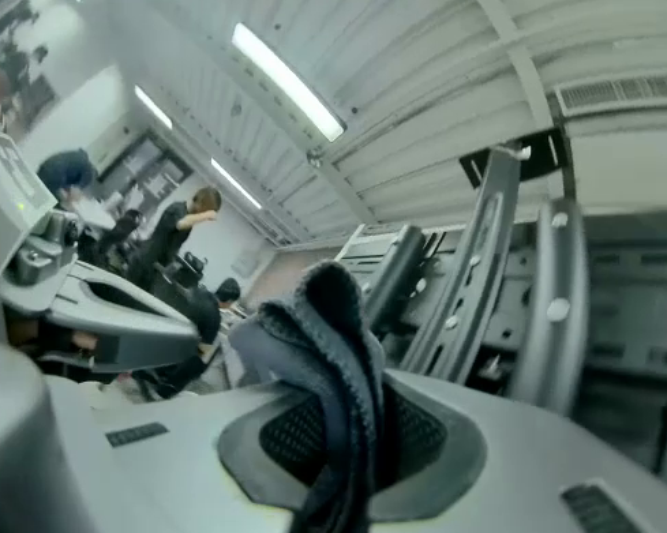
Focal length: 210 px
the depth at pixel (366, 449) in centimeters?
Roughly 7.4 cm
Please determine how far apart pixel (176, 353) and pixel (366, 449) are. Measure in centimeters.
Roughly 13.6 cm
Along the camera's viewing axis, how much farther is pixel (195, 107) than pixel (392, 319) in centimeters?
Roughly 242.6 cm
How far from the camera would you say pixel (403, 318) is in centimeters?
Roughly 26.4 cm
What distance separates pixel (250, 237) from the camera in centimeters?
Roughly 526.9 cm
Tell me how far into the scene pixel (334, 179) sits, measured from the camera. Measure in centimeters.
Roughly 237.2 cm
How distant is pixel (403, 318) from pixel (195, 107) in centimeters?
Roughly 446.9 cm
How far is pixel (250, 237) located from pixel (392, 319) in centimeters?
Roughly 555.1 cm
